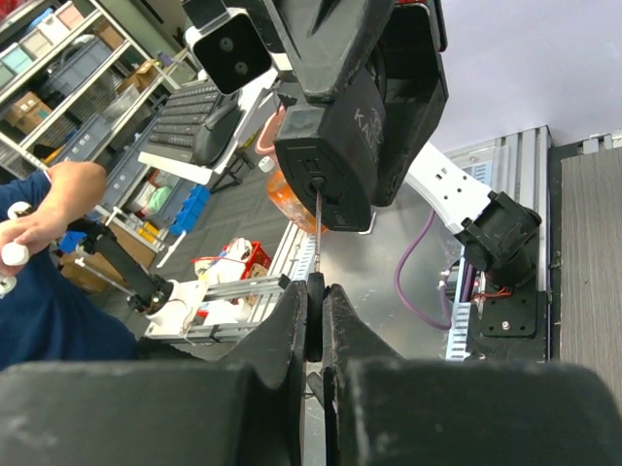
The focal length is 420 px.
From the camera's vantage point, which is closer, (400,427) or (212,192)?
(400,427)

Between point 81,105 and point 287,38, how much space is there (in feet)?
13.380

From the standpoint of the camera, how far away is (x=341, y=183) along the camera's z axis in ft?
0.494

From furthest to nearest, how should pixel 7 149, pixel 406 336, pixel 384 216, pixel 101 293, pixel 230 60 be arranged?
1. pixel 101 293
2. pixel 7 149
3. pixel 384 216
4. pixel 406 336
5. pixel 230 60

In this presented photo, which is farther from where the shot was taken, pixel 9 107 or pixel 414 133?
pixel 9 107

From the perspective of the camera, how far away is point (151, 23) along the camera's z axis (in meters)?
4.312

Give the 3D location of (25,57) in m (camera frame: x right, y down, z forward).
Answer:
(-2.137, -1.316, 3.200)

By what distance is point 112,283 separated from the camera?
338.7 cm

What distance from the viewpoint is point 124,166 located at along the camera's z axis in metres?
3.648

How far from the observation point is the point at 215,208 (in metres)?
3.517

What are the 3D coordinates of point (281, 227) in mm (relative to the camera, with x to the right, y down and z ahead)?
(-183, -33, 2650)

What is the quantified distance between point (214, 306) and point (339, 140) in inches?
37.06

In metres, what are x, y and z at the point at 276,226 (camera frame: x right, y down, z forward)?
(-0.217, -0.040, 2.697)

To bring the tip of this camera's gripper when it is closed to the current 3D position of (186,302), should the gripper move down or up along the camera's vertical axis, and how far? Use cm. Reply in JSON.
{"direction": "down", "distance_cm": 14.5}

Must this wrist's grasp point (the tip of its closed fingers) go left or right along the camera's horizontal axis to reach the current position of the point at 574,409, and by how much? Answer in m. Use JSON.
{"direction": "right", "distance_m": 0.018}

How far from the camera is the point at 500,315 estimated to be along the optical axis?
55.9 centimetres

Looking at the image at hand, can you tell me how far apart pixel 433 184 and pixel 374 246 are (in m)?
0.312

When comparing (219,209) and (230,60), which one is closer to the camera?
(230,60)

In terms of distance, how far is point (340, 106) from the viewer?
0.470 ft

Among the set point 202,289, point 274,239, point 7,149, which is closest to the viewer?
point 202,289

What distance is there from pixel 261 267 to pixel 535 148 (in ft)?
5.448

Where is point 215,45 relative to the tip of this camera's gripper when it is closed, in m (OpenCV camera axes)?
(-0.059, -0.133, 0.106)

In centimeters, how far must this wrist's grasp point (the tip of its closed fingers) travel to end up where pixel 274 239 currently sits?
247.4

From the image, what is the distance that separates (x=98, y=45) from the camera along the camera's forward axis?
11.918 ft

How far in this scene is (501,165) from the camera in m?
0.740

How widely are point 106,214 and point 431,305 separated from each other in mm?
3301

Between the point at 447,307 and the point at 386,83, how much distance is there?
0.491 meters
